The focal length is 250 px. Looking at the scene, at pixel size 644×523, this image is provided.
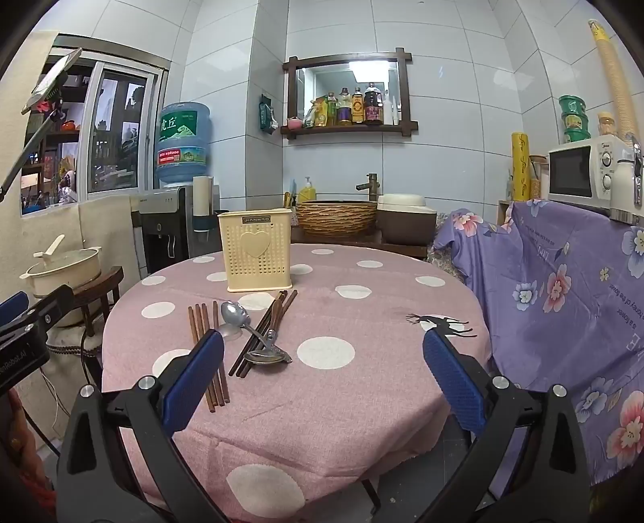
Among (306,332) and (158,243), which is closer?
(306,332)

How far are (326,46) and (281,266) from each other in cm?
149.2

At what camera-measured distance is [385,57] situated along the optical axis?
1.030 m

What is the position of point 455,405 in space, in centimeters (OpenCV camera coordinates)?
(4.9, 5.4, 7.0)

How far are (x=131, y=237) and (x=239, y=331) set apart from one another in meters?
1.043

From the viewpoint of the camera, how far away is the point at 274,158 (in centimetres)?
130.4

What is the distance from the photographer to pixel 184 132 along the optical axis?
87.0 cm

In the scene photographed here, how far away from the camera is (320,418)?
0.629ft

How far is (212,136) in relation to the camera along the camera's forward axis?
1.058 m

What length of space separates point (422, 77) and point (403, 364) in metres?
1.472

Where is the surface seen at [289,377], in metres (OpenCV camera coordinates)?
(-0.037, 0.128, 0.248)

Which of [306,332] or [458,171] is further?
[458,171]

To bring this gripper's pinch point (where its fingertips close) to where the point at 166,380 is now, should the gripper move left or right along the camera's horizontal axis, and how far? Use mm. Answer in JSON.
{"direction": "left", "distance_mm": 53}

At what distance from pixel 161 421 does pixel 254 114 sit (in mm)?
1297

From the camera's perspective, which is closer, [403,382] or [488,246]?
[403,382]

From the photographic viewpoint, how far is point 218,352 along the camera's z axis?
97mm

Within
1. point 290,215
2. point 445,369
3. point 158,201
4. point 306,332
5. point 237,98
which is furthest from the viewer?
point 237,98

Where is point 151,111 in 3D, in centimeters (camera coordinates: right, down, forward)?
(-92.3, -79.6, 91.3)

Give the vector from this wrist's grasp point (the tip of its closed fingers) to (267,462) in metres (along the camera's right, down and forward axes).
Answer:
(-0.047, 0.132, 0.022)

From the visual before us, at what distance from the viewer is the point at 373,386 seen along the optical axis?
23.2 cm

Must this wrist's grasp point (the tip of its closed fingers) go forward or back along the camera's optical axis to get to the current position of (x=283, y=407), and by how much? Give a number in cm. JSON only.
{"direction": "forward", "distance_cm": 7.4}

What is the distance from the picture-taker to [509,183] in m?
1.027

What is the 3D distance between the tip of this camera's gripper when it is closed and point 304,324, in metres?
0.240

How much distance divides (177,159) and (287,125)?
2.165ft

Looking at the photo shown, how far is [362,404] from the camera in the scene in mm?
207

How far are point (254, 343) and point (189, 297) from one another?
224 millimetres

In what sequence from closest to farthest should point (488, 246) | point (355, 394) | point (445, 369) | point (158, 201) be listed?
point (445, 369)
point (355, 394)
point (488, 246)
point (158, 201)
